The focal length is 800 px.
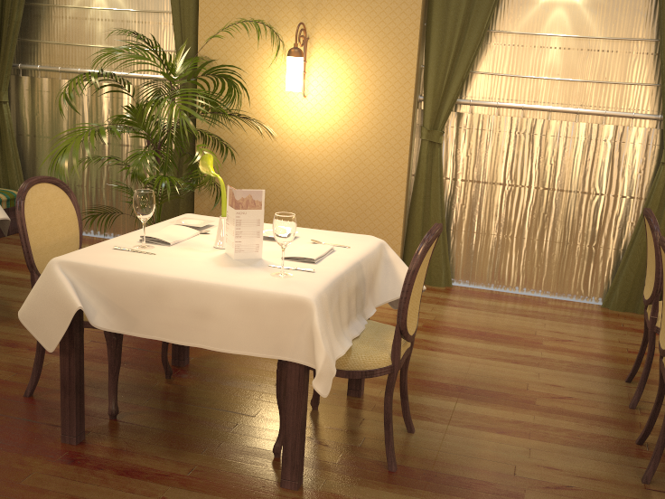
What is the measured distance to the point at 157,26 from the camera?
20.7ft

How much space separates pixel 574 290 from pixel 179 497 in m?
3.73

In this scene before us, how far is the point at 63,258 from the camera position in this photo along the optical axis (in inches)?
117

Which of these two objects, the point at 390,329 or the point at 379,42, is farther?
the point at 379,42

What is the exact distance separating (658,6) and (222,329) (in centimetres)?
400

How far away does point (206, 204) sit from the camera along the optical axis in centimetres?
622

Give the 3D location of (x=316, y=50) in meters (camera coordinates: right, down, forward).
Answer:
(-0.11, -1.42, 5.74)

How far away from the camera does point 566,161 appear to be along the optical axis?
18.3ft

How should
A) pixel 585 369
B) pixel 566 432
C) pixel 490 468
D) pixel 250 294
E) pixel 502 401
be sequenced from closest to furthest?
pixel 250 294, pixel 490 468, pixel 566 432, pixel 502 401, pixel 585 369

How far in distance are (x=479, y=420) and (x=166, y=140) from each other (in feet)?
11.6

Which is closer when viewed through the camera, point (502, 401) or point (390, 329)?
point (390, 329)

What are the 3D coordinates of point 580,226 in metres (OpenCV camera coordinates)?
(1.75, -0.16, 5.63)

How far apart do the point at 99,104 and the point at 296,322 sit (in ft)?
14.4

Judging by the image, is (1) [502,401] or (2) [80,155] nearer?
(1) [502,401]

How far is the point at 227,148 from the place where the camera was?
585 cm

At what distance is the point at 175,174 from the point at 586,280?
3.05 metres

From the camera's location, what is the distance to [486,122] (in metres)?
5.68

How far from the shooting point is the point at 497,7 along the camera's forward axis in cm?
555

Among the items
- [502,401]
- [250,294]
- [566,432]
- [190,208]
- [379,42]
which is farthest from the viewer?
[190,208]

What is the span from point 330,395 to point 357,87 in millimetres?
2667

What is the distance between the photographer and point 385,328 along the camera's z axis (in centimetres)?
326

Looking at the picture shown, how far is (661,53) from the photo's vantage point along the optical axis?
16.9 feet

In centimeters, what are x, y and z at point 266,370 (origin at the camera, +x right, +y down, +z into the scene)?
(-33, 61, 405)
